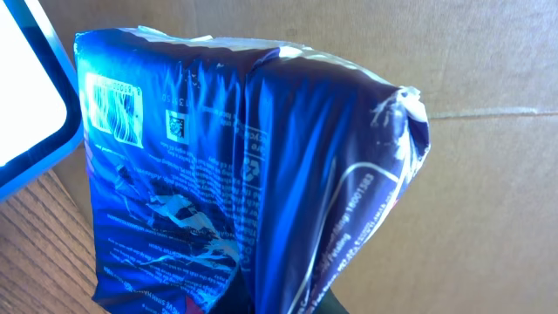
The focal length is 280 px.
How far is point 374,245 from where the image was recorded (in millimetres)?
299

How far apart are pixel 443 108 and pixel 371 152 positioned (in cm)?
18.3

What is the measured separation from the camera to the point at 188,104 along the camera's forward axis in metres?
0.085

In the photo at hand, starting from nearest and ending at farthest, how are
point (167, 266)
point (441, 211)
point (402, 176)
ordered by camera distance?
point (402, 176), point (167, 266), point (441, 211)

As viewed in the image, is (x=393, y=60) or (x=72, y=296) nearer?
(x=393, y=60)

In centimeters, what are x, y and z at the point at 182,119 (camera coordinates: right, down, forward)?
(-2.9, -1.1, 8.7)

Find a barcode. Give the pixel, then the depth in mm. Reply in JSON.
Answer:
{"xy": [114, 110], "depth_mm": 99}

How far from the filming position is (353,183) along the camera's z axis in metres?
0.065

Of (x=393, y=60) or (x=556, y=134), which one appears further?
(x=556, y=134)

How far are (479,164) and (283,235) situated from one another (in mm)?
242

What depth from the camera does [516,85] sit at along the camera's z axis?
0.662 feet

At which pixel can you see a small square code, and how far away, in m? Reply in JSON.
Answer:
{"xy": [177, 125], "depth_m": 0.089}

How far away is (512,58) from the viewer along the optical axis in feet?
0.626

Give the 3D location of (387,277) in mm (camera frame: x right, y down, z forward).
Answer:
(131, 144, 332)

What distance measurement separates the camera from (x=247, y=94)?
0.235 feet

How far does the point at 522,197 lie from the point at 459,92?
144mm

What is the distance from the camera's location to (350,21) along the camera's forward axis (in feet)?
0.578

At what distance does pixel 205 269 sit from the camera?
0.103 meters

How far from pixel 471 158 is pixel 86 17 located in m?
0.299

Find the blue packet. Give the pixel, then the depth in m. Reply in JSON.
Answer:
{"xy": [244, 174], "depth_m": 0.074}
